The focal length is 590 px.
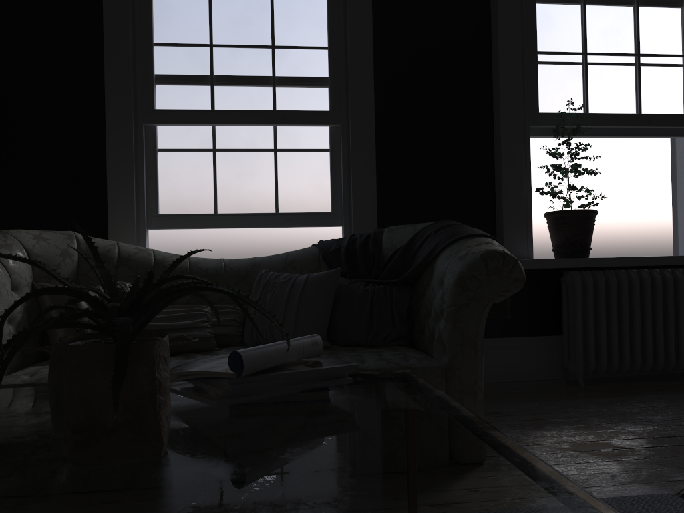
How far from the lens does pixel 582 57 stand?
176 inches

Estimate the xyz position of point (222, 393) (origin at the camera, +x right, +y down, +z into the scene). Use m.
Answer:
(-0.25, 0.26, 1.22)

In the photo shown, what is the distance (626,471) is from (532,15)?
3.35 metres

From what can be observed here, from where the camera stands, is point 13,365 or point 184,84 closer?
point 13,365

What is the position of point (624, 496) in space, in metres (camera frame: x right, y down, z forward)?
(1.04, 0.84, 2.18)

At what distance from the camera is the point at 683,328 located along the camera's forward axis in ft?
13.9

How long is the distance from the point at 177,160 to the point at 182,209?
0.34 metres

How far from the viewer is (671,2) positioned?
456 cm

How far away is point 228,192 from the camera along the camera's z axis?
419 centimetres

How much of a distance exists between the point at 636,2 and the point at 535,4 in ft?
2.69

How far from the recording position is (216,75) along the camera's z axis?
4.13 m

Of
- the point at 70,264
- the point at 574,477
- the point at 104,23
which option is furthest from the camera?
the point at 104,23

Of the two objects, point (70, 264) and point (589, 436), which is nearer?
point (589, 436)

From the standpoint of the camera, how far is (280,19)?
4191 mm

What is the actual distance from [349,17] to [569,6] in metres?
1.69

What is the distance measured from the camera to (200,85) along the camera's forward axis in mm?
4119

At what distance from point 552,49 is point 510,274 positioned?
100 inches

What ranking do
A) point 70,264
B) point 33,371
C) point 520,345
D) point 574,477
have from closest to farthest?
point 574,477 < point 33,371 < point 70,264 < point 520,345

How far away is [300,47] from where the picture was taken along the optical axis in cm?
420

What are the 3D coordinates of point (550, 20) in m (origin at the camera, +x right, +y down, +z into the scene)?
(1.56, -1.86, 4.44)

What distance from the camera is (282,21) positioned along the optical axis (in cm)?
419

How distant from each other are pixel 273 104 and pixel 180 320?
71.6 inches
